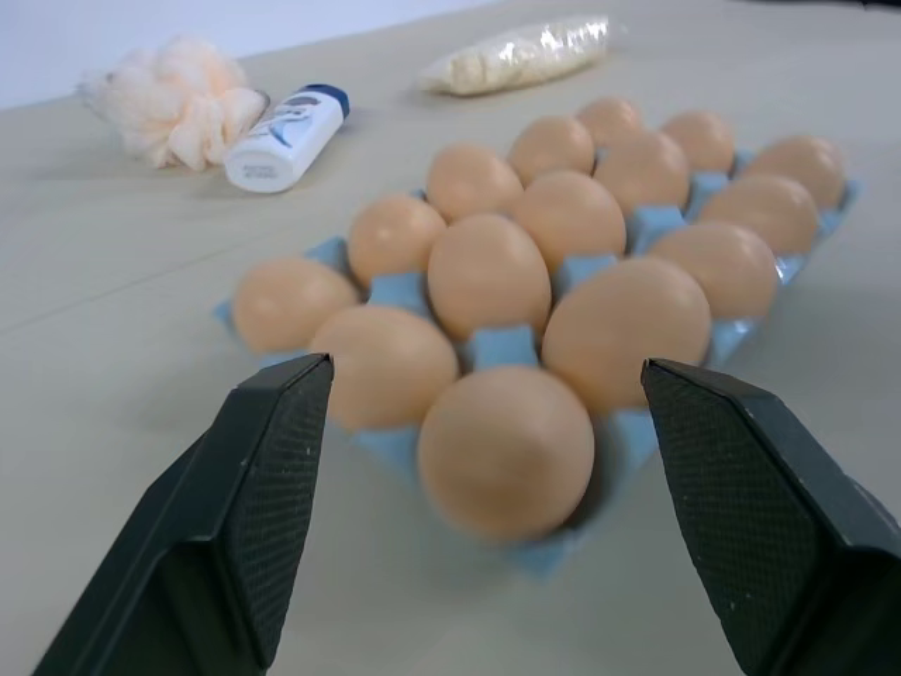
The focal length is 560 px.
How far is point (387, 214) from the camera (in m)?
0.188
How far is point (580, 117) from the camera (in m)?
0.270
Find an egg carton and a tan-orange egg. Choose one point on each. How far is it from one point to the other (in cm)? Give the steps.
Egg carton: pixel (624, 435), depth ≈ 12.9 cm
Tan-orange egg: pixel (508, 435), depth ≈ 11.9 cm
Gap in the image plane ≈ 2.8 cm
Depth gap = 12.9 - 11.9 = 1.0 cm
Straight-line distance = √(gap in the image plane² + depth gap²) = √(2.8² + 1.0²) = 3.0 cm
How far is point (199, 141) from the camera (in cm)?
36.6
